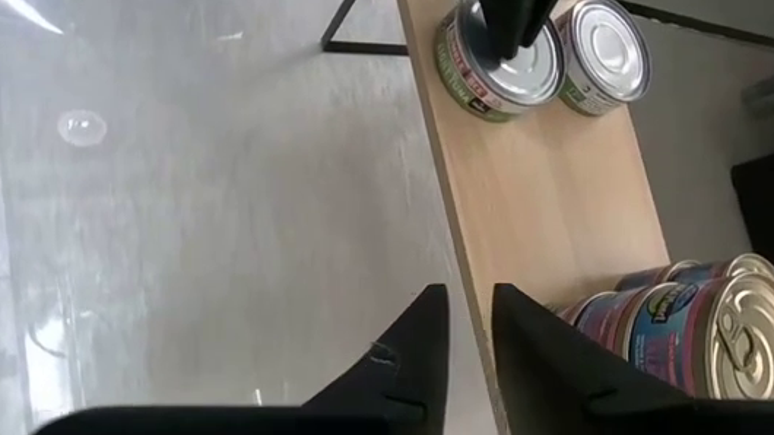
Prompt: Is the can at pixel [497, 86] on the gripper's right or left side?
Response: The answer is right.

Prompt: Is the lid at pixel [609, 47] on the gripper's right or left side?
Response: The answer is right.

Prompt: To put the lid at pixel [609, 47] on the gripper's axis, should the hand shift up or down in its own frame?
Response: Move the gripper up.

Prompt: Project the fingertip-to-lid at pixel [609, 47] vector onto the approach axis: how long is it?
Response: The lid at pixel [609, 47] is 280 mm ahead.

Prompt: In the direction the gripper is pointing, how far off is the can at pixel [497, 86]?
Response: 206 mm in the pointing direction.

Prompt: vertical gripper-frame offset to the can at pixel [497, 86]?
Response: Target offset 35 mm up.

